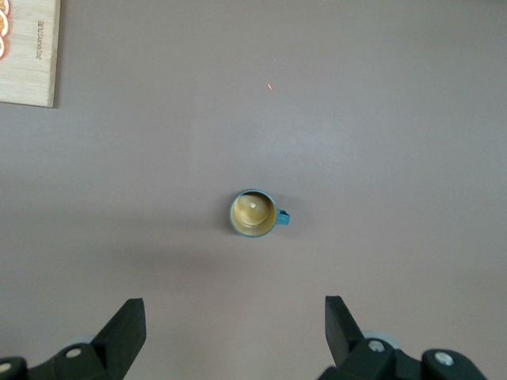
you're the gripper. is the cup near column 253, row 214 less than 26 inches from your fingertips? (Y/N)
Y
